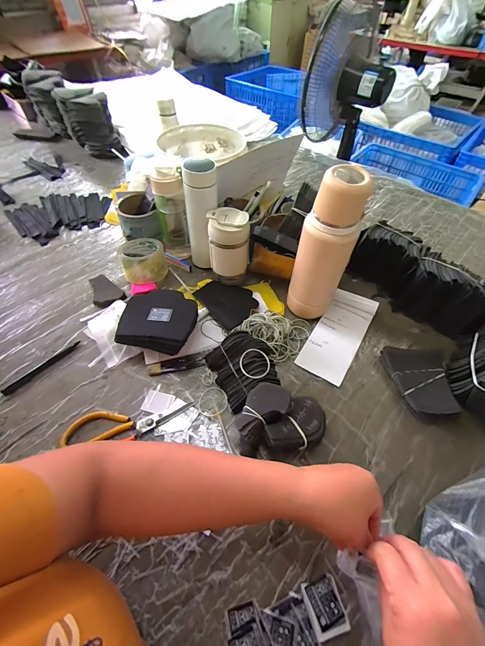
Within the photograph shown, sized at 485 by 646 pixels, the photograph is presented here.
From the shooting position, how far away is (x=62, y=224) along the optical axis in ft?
2.487

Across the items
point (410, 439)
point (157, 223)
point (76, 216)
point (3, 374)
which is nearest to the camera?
point (410, 439)

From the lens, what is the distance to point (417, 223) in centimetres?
80.2

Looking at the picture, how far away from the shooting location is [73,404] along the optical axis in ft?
1.527

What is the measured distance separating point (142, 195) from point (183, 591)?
0.742m

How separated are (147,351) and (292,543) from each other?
0.367 m

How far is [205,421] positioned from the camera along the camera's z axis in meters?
0.450

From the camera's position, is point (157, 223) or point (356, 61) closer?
point (157, 223)

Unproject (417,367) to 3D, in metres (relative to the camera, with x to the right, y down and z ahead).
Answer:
(0.314, 0.080, 0.498)

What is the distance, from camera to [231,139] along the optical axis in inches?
28.14

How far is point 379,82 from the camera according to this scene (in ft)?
2.951

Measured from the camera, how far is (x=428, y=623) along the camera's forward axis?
20.3 centimetres

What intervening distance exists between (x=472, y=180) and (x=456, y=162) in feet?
2.074

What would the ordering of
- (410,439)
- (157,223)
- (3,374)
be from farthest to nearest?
(157,223) → (3,374) → (410,439)

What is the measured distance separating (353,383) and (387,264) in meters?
0.280

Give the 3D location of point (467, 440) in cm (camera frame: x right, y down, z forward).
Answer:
(35.9, 18.7, 44.4)

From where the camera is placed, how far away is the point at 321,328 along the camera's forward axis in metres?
0.563

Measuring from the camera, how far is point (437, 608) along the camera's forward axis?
0.675ft

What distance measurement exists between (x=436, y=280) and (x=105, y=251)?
749mm

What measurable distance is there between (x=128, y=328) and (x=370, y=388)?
1.454ft

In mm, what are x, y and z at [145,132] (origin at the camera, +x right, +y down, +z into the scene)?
(-398, -780, 1139)

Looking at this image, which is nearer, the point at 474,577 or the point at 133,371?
the point at 474,577

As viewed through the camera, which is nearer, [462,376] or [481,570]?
[481,570]
